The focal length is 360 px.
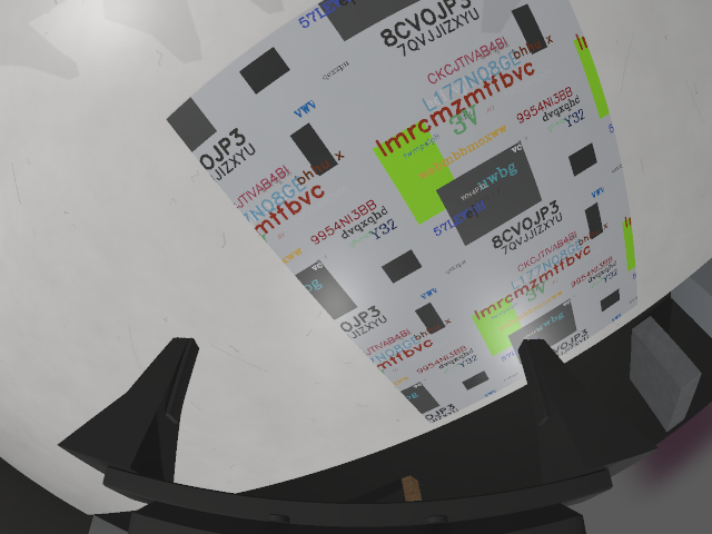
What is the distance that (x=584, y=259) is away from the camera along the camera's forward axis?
21.5 centimetres

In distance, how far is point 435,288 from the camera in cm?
21.6

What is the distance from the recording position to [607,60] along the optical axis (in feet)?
0.482

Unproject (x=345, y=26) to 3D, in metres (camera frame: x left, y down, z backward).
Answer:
(0.005, -0.108, -0.138)

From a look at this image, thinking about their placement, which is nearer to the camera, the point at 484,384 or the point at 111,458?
the point at 111,458

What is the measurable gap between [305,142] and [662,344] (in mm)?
2146

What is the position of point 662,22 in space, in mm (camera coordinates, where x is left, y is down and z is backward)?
(-191, -152, -130)

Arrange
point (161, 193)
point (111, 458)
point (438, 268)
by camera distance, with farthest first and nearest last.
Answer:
point (438, 268) > point (161, 193) > point (111, 458)

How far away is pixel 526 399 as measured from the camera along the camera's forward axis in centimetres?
180.7

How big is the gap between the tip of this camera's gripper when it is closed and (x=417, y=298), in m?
0.115

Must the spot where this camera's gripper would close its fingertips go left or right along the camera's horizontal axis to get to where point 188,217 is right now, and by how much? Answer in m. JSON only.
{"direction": "left", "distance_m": 0.091}

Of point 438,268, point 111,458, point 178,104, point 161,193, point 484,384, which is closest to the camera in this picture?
point 111,458

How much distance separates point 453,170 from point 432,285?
0.071 m

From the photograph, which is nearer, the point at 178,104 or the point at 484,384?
the point at 178,104

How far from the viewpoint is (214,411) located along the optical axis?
0.862 feet

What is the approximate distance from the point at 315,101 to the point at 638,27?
198 mm

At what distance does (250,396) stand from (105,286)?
13.3 cm

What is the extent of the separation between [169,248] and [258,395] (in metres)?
0.130

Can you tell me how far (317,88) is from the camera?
0.500 ft

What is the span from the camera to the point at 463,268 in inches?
8.26

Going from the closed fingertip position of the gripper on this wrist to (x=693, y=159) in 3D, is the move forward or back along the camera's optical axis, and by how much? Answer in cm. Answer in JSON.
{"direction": "forward", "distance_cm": 7.0}

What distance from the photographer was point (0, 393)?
252mm

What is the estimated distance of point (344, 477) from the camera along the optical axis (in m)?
2.073

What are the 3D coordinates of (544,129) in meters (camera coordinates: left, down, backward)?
(-0.102, -0.074, -0.168)

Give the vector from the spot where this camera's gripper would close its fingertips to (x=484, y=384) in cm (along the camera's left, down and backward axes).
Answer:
(-10.3, 6.9, -16.0)

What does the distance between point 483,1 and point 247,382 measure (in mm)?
276
